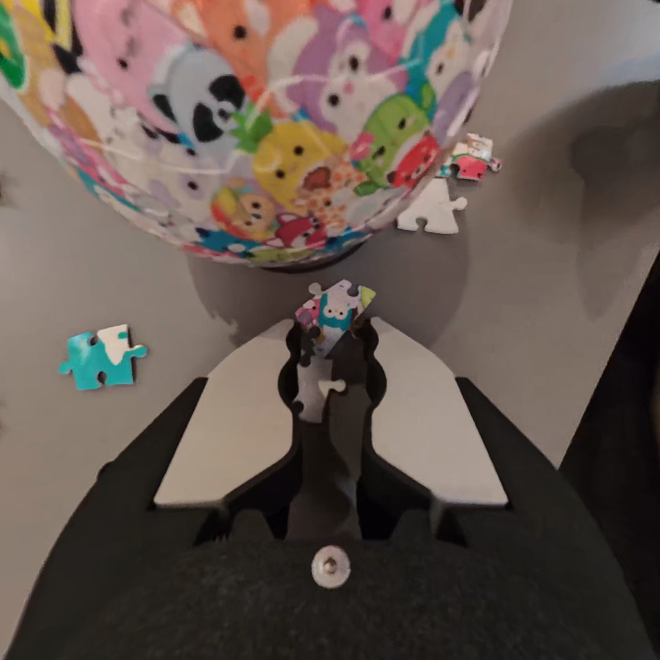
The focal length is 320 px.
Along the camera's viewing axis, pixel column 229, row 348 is 147 millimetres out.
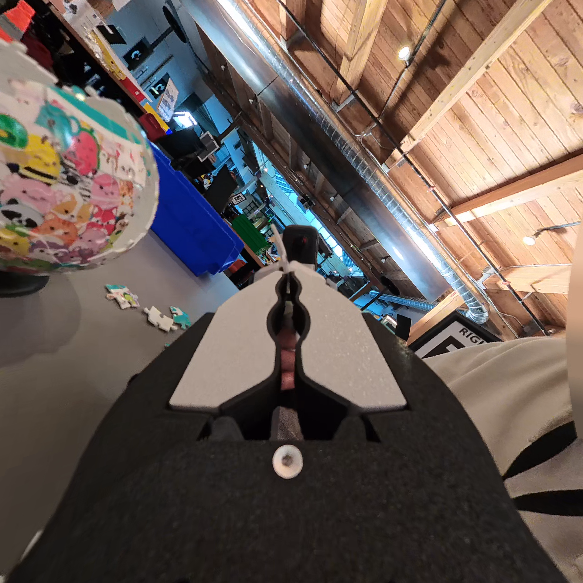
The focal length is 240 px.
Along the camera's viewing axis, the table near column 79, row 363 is 159 millimetres out.
